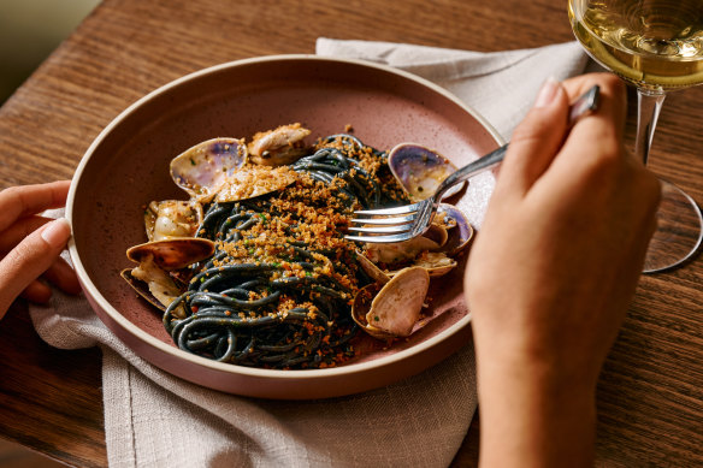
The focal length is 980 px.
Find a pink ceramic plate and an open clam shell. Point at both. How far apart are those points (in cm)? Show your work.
Pink ceramic plate: pixel (248, 113), depth ~ 60.5 cm
Open clam shell: pixel (172, 252), depth ~ 51.4 cm
Gap in the image plane ~ 8.9 cm
Depth gap = 60.5 - 51.4 = 9.1 cm
Straight-line distance = sqrt(gap in the image plane**2 + depth gap**2) = sqrt(8.9**2 + 9.1**2) = 12.7 cm
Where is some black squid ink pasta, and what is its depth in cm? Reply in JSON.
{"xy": [284, 265], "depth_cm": 51.7}
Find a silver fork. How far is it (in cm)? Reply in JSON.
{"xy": [426, 208], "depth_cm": 52.8}
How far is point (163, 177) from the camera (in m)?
0.576
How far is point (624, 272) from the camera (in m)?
0.404
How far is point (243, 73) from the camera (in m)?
0.597
